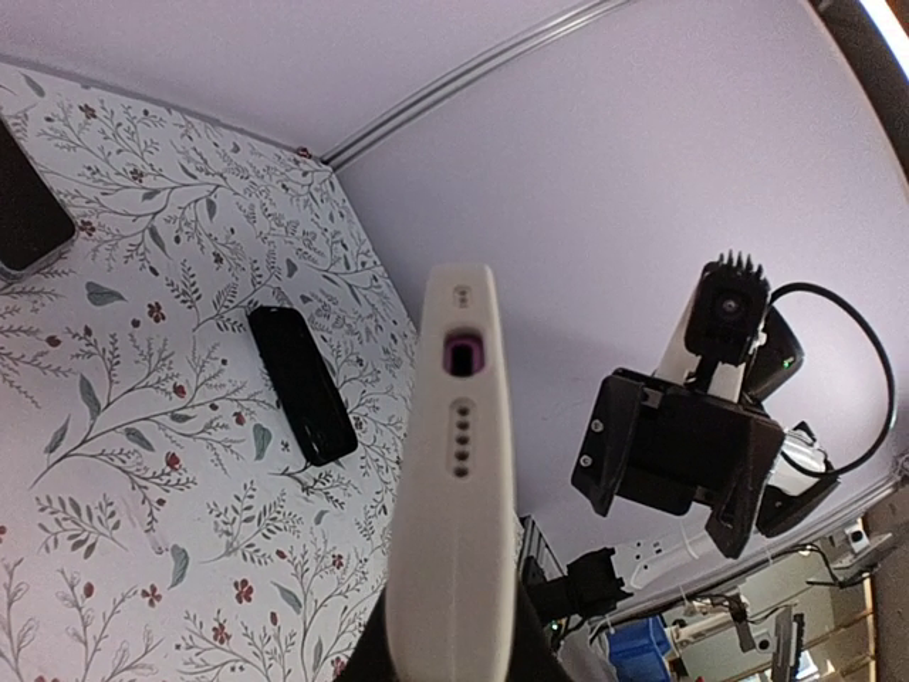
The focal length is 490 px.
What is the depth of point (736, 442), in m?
0.222
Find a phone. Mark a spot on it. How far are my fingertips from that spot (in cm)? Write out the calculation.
Where the fingertips would meet: at (451, 580), depth ≈ 9.4 cm
Phone: at (310, 398), depth ≈ 42.5 cm
Ahead = object depth - fingertip depth = 42.5 - 9.4 = 33.1 cm
Right of the fingertips ≈ -12.7 cm
Down from the fingertips ≈ 0.6 cm
Straight-line distance = √(ahead² + right² + down²) = √(33.1² + (-12.7)² + 0.6²) = 35.5 cm
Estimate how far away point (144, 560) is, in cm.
20.9
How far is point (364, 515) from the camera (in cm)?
41.9
